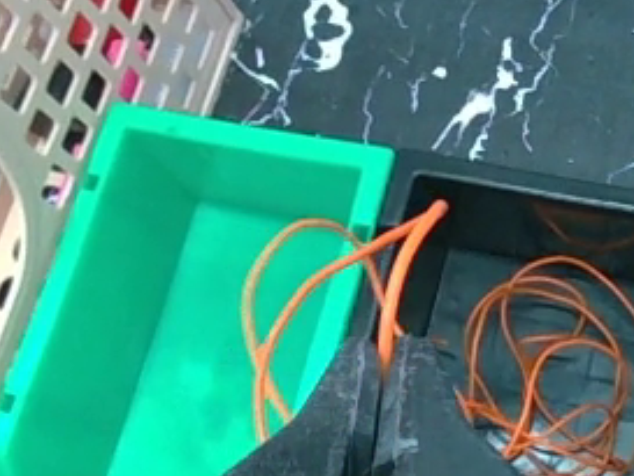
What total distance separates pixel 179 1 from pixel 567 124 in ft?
0.594

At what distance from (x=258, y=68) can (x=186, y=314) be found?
0.126 meters

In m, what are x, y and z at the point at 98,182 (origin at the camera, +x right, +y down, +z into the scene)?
(-0.083, -0.022, 0.403)

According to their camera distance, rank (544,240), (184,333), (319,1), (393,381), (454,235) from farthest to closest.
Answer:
(319,1)
(184,333)
(454,235)
(544,240)
(393,381)

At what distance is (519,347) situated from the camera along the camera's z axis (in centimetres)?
40.9

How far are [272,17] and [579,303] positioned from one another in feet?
0.697

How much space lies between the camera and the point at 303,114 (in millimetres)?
482

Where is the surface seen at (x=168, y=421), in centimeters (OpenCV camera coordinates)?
(-6.3, 7.9, 44.5)

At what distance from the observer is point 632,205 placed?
0.340 m

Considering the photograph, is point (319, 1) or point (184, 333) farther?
point (319, 1)

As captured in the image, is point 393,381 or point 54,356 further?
point 54,356

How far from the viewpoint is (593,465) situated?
1.260 feet

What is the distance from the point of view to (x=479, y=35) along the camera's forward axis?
0.470 metres

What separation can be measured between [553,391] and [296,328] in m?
0.114

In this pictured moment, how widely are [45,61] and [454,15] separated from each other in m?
0.196

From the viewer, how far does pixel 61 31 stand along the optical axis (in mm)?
382

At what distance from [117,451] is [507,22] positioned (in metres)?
0.262

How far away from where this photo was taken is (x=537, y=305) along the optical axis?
1.357 feet

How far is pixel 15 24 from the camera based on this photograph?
0.361 metres

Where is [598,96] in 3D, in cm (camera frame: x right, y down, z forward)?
(12.7, -6.4, 44.3)

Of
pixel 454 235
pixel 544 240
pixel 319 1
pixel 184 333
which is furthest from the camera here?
pixel 319 1

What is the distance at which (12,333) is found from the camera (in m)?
0.387
